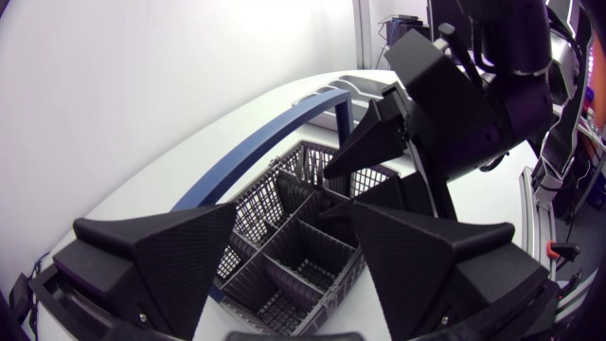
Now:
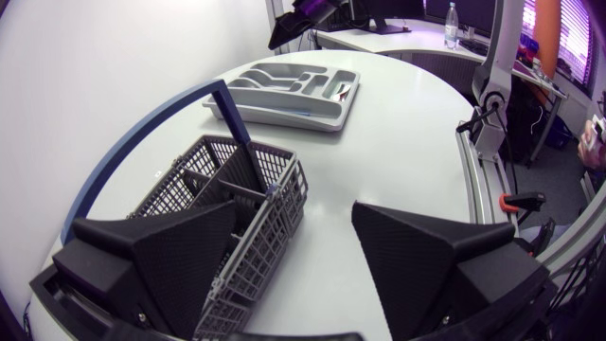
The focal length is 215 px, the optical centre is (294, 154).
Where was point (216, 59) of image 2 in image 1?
[297, 64]
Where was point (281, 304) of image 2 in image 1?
[349, 318]
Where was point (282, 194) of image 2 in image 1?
hidden
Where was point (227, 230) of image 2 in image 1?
on the gripper
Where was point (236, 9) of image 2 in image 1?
[322, 17]
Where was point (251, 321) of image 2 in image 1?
[314, 330]
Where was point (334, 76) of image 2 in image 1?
hidden
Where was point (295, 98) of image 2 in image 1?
hidden
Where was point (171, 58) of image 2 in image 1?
[257, 54]
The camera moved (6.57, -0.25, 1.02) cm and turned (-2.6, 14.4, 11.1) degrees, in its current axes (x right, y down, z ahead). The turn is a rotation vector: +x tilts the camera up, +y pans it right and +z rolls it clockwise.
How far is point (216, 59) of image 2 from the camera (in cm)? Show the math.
Match in image 1: (297, 64)
Lens distortion: too large to triangulate
Depth by eye ≈ 86.0 cm
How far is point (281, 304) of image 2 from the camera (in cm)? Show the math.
Match in image 1: (349, 318)
Lens distortion: too large to triangulate
Depth by eye ≈ 21.4 cm
